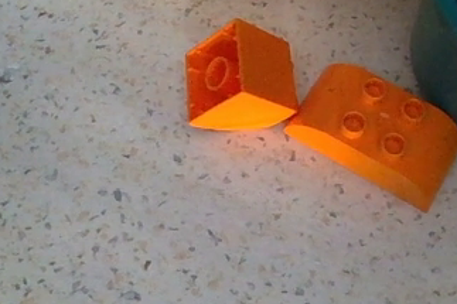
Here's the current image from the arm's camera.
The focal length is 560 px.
1. Is the orange brick at 358,119 too wide for the robot's fingers, which open to 6 centimetres? (yes/no)
no
2. Move the orange brick at 358,119, not the camera: which way, horizontally, gets it centred in the image?
left
